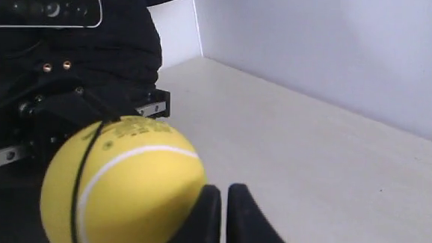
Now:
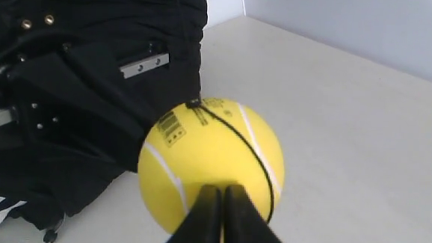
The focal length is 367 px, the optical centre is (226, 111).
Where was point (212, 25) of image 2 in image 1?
[169, 66]
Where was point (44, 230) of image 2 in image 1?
out of view
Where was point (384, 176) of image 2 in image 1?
[330, 210]
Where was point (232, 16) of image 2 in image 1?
[189, 56]
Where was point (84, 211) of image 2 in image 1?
out of view
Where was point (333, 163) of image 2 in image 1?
[284, 199]
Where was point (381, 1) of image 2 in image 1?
[323, 46]
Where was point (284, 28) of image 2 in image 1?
[239, 68]
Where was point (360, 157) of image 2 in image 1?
[309, 192]
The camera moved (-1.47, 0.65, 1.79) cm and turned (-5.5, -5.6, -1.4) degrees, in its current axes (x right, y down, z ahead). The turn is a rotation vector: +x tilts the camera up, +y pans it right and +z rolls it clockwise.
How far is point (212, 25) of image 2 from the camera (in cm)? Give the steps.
In image 1: (169, 66)
Lens distortion: small
With the camera's turn undone = (169, 66) rotated by (5.5, 5.6, 1.4) degrees = (206, 29)
Disparity in x = 206 - 212 = -6 px, too small to triangulate
Estimated depth ≈ 108.3 cm
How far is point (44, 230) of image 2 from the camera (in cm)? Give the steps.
In image 1: out of view, so can't triangulate
Estimated depth ≈ 46.6 cm
